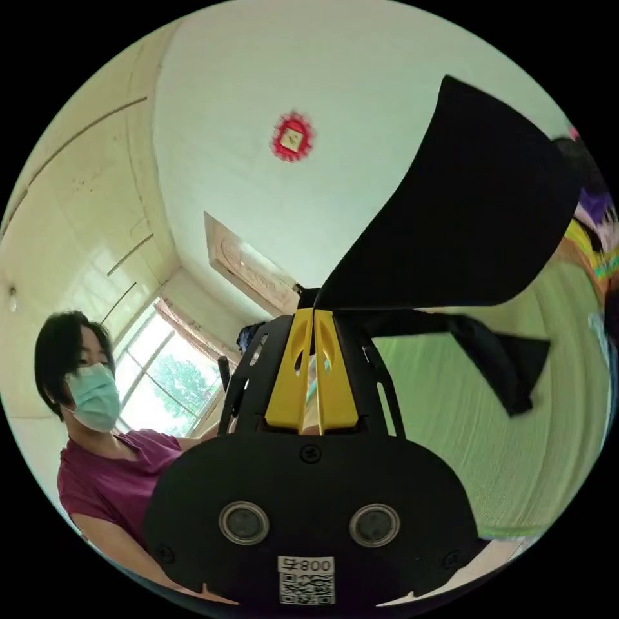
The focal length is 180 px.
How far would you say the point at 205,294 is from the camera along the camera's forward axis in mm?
2351

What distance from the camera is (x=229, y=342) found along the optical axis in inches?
92.15

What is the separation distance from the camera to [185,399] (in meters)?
2.065

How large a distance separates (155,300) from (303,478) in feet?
10.039

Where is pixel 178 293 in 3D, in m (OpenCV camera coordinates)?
(-1.943, -0.329, 2.195)

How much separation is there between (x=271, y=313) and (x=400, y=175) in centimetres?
172.6

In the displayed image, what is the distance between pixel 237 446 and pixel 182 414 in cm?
300.0

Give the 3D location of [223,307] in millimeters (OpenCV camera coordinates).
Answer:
(-1277, -123, 2417)

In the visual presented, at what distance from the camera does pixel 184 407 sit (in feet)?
6.614

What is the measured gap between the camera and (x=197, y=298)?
2292 millimetres

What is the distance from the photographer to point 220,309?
239.6cm

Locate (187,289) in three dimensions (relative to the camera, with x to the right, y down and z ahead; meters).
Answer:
(-1.809, -0.377, 2.258)

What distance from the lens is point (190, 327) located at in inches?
83.77

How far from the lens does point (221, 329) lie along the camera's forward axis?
7.678 ft

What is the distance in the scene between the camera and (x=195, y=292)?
2.299 meters
